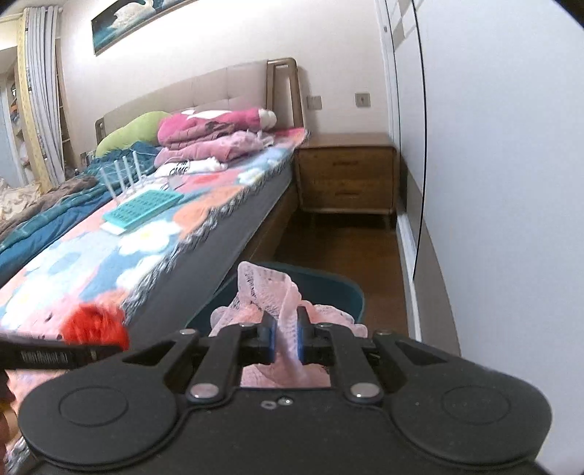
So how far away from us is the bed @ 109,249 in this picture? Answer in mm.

535

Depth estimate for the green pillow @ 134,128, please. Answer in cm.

136.8

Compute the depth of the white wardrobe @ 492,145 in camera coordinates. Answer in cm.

24.8

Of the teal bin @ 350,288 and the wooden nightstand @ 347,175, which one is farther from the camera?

wooden nightstand

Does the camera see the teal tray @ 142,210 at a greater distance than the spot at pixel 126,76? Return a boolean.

false

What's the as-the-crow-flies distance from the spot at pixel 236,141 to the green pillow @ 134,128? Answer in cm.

92.5

